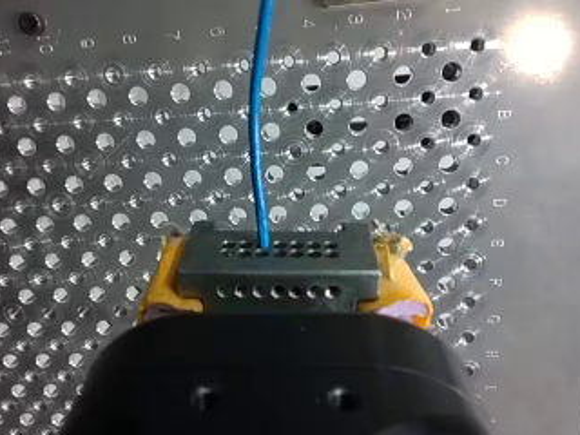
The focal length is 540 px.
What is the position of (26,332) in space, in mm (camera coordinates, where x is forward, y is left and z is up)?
(300, 147, -64)

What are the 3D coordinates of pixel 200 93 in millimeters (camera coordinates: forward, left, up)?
(250, 41, 57)

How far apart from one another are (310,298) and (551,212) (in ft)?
0.606

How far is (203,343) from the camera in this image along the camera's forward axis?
0.267ft

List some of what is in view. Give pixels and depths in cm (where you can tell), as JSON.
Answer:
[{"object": "black rectangular connector", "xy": [276, 263], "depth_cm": 11.6}, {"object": "thin blue cable", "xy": [256, 116]}]

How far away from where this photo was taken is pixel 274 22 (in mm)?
238

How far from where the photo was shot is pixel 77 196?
27.2 cm

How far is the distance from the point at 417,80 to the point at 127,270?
0.563ft

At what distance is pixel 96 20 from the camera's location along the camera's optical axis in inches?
9.59

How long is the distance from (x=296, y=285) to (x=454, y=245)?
170mm

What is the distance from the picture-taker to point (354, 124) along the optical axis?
0.250m

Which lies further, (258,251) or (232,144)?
(232,144)

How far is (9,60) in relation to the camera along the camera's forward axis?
25.2cm

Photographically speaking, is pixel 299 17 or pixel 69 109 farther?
pixel 69 109

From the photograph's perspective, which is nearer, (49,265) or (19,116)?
(19,116)

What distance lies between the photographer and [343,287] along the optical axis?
11.3 centimetres

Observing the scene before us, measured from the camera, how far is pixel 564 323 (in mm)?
272

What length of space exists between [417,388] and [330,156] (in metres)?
0.189
